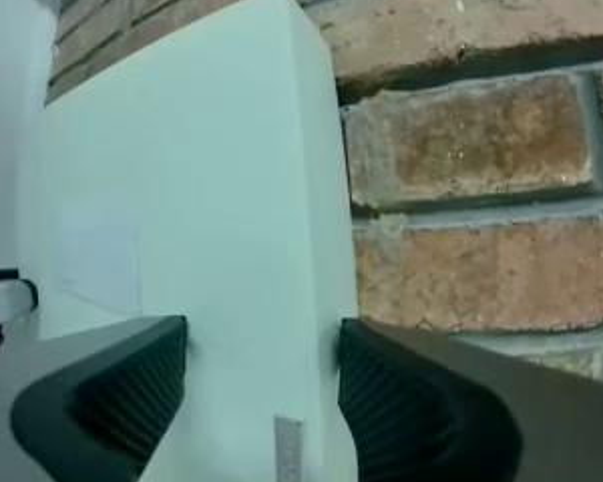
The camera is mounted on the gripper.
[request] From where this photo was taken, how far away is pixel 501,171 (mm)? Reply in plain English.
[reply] Approximately 117 mm.
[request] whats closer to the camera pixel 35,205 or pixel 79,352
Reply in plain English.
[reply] I'd say pixel 79,352.
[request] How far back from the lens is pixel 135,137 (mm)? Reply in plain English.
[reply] The depth is 100 mm.
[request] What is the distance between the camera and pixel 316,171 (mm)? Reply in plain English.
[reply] Roughly 96 mm from the viewpoint.
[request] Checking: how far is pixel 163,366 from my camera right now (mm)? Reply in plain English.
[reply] It's roughly 89 mm from the lens.
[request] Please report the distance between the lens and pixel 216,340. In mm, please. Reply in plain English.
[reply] About 103 mm from the camera.
